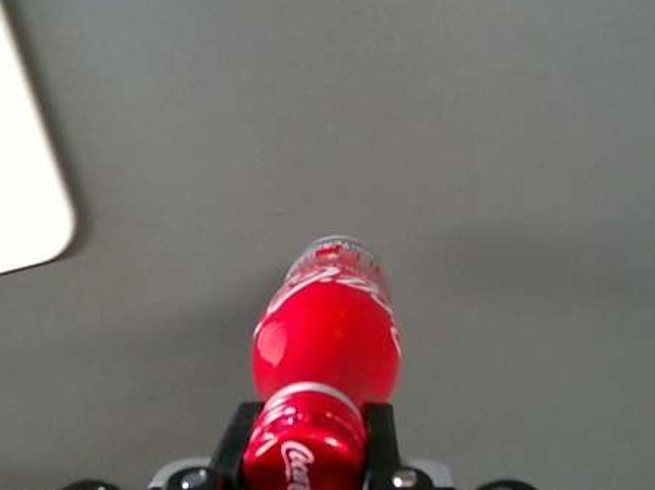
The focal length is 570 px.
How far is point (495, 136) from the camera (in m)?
0.41
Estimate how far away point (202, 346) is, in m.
0.45
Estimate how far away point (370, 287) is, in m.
0.20
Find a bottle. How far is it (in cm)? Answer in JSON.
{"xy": [327, 350], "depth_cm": 15.7}
